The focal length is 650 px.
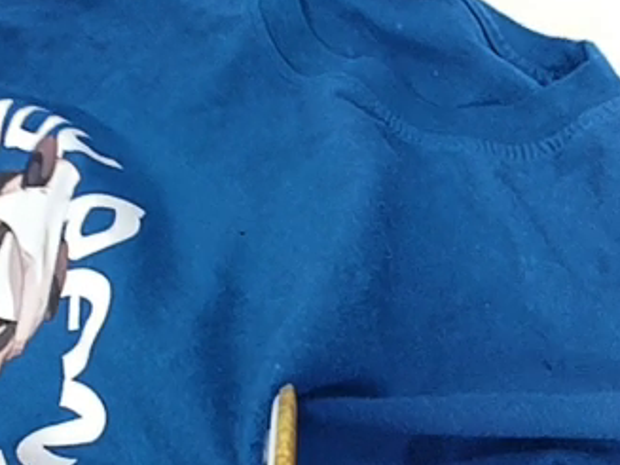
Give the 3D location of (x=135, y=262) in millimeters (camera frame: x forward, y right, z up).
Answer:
(209, -58, -10)

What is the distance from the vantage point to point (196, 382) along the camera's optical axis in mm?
180

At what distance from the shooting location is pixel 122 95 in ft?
0.834

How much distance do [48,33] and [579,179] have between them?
0.241m

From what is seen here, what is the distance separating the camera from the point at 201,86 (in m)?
0.245

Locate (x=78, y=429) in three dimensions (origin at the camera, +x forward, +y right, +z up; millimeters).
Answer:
(182, -70, -60)

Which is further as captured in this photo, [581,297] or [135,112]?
[135,112]

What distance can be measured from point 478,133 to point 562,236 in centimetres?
4.6

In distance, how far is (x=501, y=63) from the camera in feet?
0.708

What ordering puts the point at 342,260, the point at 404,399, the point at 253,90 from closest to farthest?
the point at 404,399, the point at 342,260, the point at 253,90

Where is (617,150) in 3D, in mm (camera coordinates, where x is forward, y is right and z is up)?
(190, 98, 27)

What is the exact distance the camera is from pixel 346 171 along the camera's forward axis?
202 mm

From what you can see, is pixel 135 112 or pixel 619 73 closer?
pixel 619 73

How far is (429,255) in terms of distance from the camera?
0.619ft

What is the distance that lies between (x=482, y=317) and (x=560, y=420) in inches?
1.50

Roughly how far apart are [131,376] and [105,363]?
11 millimetres

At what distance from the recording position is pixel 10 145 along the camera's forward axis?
252 mm

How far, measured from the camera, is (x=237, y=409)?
171 millimetres

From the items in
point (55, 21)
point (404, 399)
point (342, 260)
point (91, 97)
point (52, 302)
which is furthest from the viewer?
point (55, 21)

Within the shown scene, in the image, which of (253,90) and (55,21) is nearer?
(253,90)

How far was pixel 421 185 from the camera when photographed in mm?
202

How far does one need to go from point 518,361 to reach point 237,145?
0.400 ft
